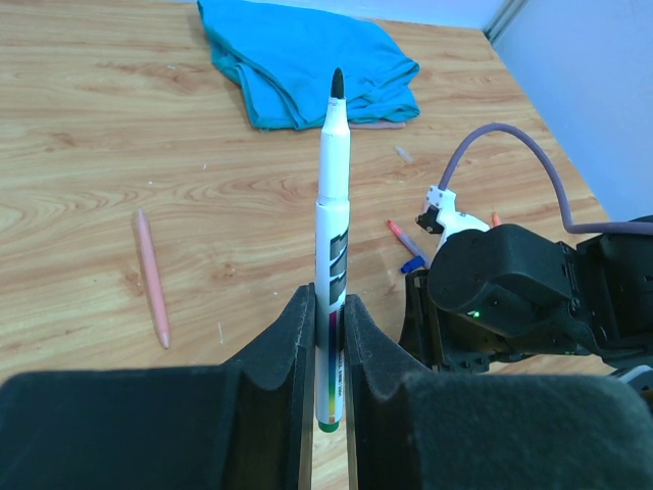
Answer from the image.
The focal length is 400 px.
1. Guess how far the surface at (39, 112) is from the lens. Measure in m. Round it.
Somewhere near 0.43 m.
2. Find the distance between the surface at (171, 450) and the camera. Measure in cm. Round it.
3 cm.
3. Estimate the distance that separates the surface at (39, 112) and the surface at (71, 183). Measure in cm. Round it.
10 cm or so.
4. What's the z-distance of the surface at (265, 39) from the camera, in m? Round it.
I'd say 0.55 m.
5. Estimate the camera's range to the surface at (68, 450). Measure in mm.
The camera is 31 mm from the surface at (68, 450).
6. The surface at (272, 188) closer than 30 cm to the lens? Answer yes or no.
no
